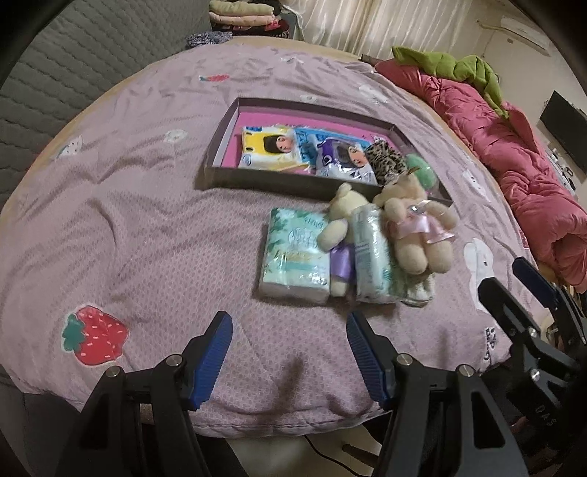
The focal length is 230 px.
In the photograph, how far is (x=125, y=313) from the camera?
14.0cm

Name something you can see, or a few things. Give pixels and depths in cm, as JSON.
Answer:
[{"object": "pink bed cover", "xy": [147, 220], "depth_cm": 17.5}, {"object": "box", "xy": [294, 185], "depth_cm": 20.9}]

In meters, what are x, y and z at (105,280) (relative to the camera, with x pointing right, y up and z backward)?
(-0.162, -0.021, -0.146)

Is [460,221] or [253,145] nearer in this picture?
[253,145]

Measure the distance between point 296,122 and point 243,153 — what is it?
16.5 cm

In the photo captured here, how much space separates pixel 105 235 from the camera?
0.16m

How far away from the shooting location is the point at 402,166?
24.7cm

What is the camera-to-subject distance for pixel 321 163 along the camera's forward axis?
239 millimetres

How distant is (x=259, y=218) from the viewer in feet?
0.67

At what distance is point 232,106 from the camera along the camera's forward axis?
280 mm

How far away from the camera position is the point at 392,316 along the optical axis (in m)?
0.18

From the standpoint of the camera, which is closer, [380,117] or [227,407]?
[227,407]

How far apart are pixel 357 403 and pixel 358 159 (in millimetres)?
252

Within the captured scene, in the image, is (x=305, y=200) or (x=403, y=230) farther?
(x=305, y=200)

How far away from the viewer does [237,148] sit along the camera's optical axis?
0.842ft

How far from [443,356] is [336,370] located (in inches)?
4.56

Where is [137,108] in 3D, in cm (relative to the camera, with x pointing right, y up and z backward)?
(-28.4, 27.4, -27.5)

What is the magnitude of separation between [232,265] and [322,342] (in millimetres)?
93
